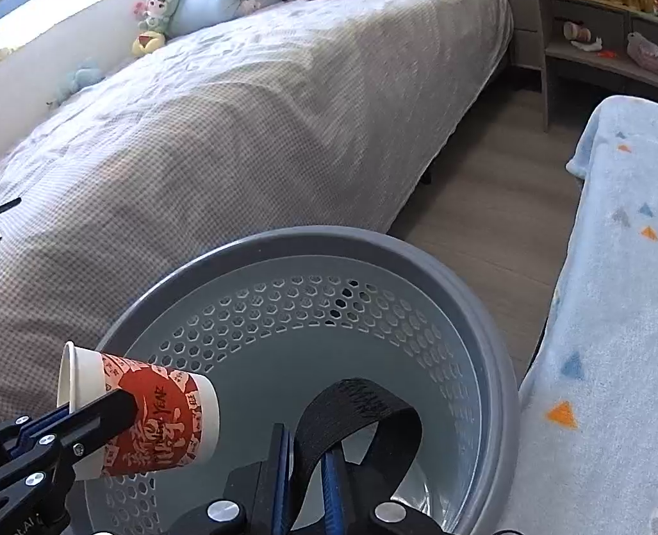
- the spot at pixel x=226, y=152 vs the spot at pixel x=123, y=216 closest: The spot at pixel x=123, y=216
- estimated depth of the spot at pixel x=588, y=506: 12 centimeters
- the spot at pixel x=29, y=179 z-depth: 51 centimeters
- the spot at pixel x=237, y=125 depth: 48 centimeters
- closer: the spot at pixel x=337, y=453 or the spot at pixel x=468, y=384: The spot at pixel x=337, y=453
